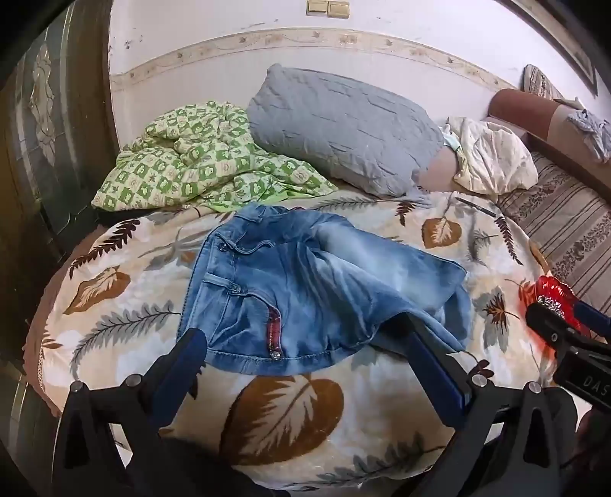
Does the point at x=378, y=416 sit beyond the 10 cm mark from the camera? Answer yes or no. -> yes
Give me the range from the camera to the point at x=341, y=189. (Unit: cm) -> Around 63.5 cm.
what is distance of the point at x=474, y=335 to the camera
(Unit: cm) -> The depth is 26.5 cm.
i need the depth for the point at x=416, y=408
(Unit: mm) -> Looks like 209 mm.
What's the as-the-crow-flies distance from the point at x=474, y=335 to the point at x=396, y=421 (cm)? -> The distance is about 17.5 cm.
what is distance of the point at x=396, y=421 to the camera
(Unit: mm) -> Approximately 201 mm.
